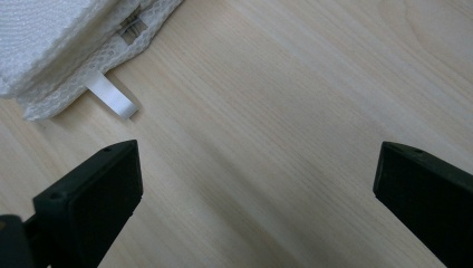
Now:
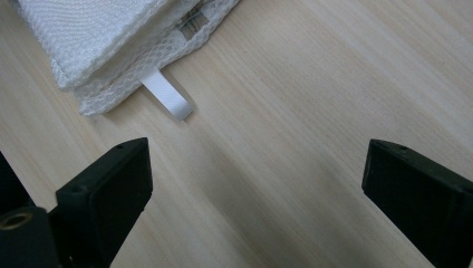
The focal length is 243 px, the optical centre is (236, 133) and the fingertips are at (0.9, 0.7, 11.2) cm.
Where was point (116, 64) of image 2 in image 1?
[59, 69]
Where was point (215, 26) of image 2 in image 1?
[155, 31]
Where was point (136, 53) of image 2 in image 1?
[79, 57]
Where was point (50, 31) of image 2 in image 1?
out of view
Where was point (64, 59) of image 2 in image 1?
[1, 64]
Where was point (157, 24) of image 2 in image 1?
[97, 29]
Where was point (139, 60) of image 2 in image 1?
[83, 65]
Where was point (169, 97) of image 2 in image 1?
[114, 99]
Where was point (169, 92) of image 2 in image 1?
[114, 94]
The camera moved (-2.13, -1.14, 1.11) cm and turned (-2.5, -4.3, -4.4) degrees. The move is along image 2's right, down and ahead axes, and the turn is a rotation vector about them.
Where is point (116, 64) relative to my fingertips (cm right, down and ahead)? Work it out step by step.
Same point in image 1: (59, 69)
Lens distortion: small
Corrected for the turn = (59, 69) rotated by (2.5, 4.3, 4.4) degrees = (89, 49)
Parallax in x = 89 - 116 = -27 px
Pixels from centre = 89 - 236 = -147 px
Depth = (focal length · move right - pixels from centre · move ahead) / parallax = (243 · (-2.13) - (-147) · 1.11) / (-27) = (-517.59 - (-163.17)) / (-27) = -354.42 / (-27) = 13.1 cm
Right of the camera = (x - centre x) · depth / focal length = (116 - 236) · 13.1 / 243 = -6.5 cm
Down from the camera = (y - centre y) · depth / focal length = (64 - 133) · 13.1 / 243 = -3.7 cm
From the fingertips = (right, down, depth) - fingertips = (-6.5, -3.7, 13.1) - (0.9, 0.7, 11.2) = (-7.4, -4.4, 1.9) cm
Between the fingers? no
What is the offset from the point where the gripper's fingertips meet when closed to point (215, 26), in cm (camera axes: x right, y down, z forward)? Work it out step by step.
Same point in image 1: (155, 31)
Lens distortion: small
Corrected for the turn = (155, 31) rotated by (2.5, 4.3, 4.4) degrees = (182, 15)
Parallax in x = 182 - 215 = -33 px
Pixels from centre = 182 - 236 = -54 px
Depth = (focal length · move right - pixels from centre · move ahead) / parallax = (243 · (-2.13) - (-54) · 1.11) / (-33) = (-517.59 - (-59.94)) / (-33) = -457.65 / (-33) = 13.9 cm
Right of the camera = (x - centre x) · depth / focal length = (215 - 236) · 13.9 / 243 = -1.2 cm
Down from the camera = (y - centre y) · depth / focal length = (26 - 133) · 13.9 / 243 = -6.1 cm
From the fingertips = (right, down, depth) - fingertips = (-1.2, -6.1, 13.9) - (0.9, 0.7, 11.2) = (-2.1, -6.8, 2.7) cm
Between the fingers? no
